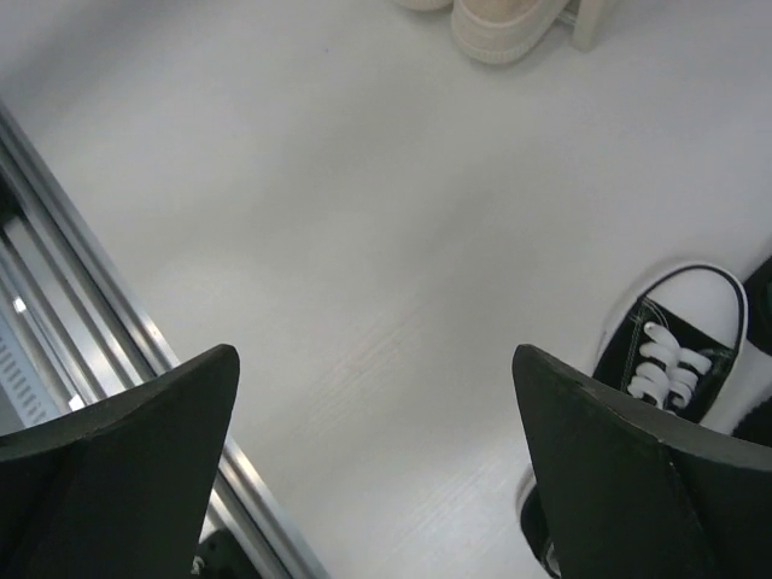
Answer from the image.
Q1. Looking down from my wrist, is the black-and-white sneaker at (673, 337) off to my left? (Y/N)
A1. N

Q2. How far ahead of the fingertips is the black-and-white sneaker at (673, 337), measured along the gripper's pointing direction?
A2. 10.7cm

